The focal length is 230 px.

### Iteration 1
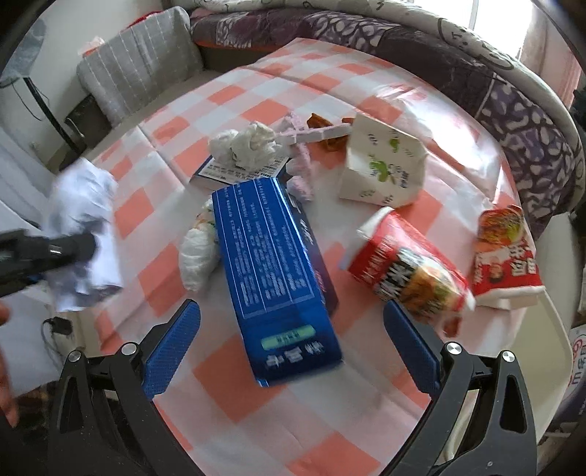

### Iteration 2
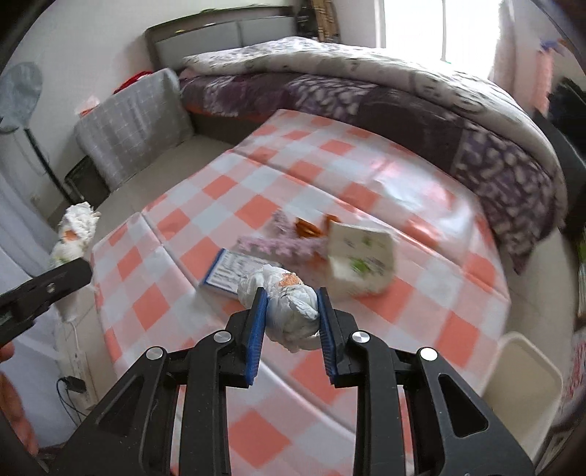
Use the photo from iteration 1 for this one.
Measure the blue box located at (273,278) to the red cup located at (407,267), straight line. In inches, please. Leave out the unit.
3
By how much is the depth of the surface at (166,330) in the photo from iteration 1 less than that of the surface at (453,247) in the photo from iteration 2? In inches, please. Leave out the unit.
8
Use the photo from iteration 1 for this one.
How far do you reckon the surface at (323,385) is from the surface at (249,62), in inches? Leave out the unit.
43
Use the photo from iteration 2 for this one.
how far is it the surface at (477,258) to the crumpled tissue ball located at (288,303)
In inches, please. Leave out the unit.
12
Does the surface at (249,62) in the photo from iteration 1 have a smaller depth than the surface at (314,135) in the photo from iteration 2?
No
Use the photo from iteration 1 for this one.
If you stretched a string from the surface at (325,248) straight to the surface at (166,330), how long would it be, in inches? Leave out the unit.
6
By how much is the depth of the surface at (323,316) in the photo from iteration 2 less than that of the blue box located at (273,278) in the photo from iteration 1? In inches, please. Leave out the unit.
2
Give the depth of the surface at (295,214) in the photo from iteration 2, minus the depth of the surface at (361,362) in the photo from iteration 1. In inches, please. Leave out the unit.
8
